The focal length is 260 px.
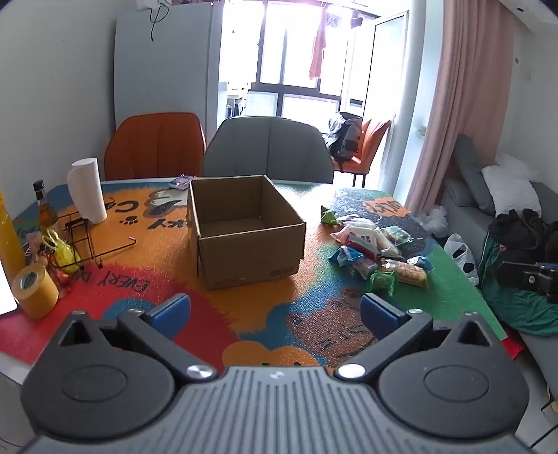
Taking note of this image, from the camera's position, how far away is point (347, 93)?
9.744 feet

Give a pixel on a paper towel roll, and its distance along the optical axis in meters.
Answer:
(87, 190), 0.450 meters

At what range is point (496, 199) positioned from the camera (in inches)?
58.96

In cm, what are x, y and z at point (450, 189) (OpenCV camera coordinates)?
(146.7, -37.8, 181.5)

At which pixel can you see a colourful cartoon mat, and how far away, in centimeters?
[251, 314], 35.7 centimeters

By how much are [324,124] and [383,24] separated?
1622 mm

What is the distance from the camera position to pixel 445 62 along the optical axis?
1339mm

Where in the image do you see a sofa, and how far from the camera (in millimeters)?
[488,210], 1569 millimeters

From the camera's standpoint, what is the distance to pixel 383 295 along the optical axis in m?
0.405

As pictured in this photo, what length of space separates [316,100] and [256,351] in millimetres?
3475

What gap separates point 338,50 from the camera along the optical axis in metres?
2.714

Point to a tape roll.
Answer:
[35,292]

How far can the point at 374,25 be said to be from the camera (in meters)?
1.942

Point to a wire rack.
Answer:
(87,241)

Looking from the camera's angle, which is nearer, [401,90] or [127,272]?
[127,272]

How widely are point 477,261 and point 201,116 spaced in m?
1.967

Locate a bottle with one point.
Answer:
(45, 210)

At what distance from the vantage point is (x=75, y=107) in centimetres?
70.7

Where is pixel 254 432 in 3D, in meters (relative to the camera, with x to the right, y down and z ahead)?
(-0.004, 0.039, 0.041)

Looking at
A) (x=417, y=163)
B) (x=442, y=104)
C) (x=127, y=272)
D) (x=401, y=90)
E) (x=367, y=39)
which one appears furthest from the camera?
(x=367, y=39)

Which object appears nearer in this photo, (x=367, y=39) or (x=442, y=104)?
(x=442, y=104)

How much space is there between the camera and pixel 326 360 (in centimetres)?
30.0

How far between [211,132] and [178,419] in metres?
1.215
